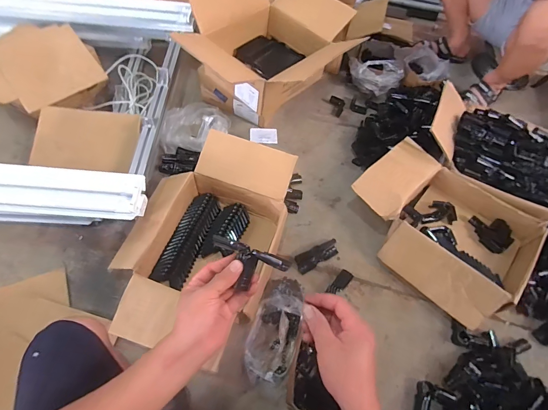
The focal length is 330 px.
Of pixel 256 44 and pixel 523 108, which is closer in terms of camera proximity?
pixel 256 44

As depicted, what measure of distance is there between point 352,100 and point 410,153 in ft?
1.336

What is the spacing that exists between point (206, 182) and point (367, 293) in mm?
552

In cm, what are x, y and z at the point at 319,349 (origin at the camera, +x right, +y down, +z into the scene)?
(5.7, 18.1, 41.4)

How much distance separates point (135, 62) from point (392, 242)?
3.698ft

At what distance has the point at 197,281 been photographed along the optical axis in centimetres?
48.3

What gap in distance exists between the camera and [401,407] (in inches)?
31.21

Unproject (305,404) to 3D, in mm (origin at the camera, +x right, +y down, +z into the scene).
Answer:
(75, 470, 779)

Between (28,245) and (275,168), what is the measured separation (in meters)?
0.753

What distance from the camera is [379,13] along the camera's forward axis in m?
1.256

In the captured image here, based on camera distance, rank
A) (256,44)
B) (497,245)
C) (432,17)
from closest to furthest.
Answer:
1. (497,245)
2. (256,44)
3. (432,17)

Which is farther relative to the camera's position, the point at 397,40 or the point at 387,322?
the point at 397,40

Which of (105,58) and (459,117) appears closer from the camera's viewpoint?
(459,117)

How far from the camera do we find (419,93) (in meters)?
1.174

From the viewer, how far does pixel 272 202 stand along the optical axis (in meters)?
0.947

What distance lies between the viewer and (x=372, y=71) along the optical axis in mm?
1252

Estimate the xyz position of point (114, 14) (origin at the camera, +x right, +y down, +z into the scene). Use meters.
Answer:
(-0.564, -0.675, 1.168)

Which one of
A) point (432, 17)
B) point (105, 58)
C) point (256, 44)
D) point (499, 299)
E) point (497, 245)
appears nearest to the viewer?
point (499, 299)

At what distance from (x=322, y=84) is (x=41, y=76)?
1.001 metres

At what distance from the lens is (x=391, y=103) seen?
3.894 feet

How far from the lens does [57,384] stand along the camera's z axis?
1.440ft

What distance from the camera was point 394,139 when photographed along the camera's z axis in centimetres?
109.7

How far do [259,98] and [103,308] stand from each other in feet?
2.378
